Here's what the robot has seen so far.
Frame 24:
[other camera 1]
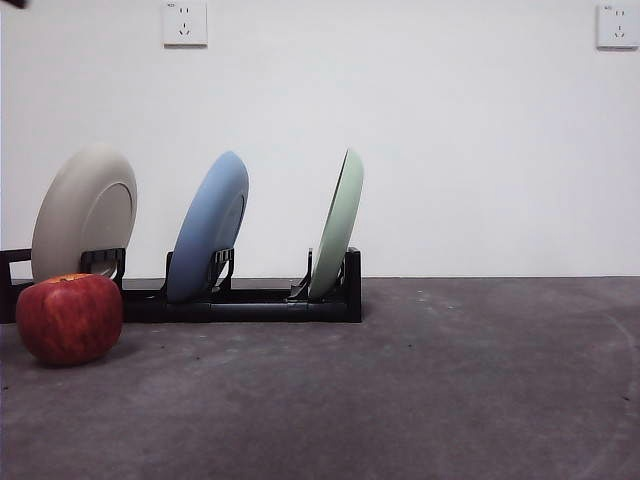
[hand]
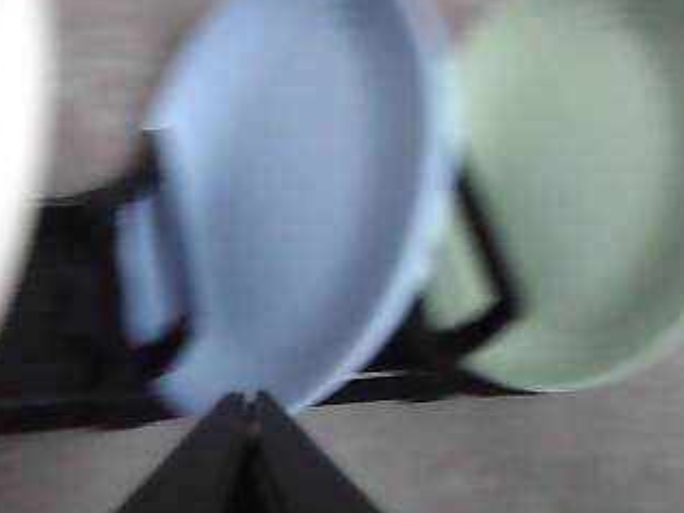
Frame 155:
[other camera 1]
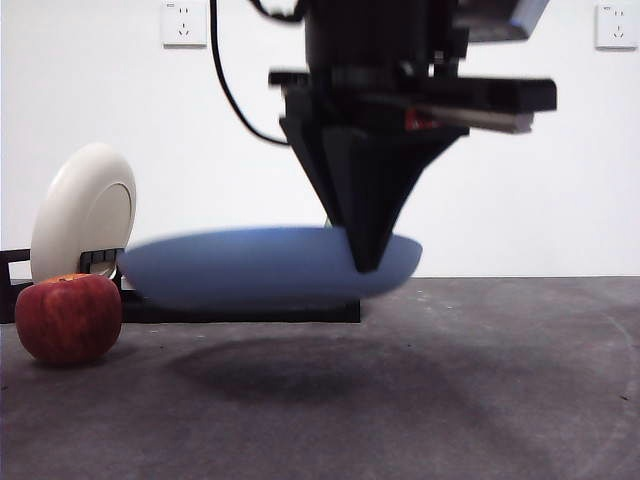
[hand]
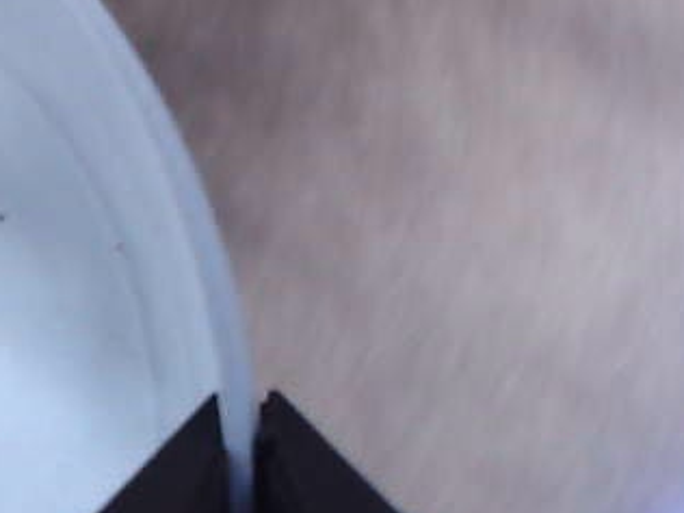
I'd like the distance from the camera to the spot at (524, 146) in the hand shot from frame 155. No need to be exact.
about 21 centimeters

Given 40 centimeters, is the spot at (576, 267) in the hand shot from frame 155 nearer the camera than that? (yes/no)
yes

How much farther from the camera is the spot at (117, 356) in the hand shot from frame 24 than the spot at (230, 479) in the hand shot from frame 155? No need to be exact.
32 centimeters

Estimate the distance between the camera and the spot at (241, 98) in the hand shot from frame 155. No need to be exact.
about 22 centimeters

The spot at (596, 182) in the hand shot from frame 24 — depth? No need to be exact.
about 48 centimeters

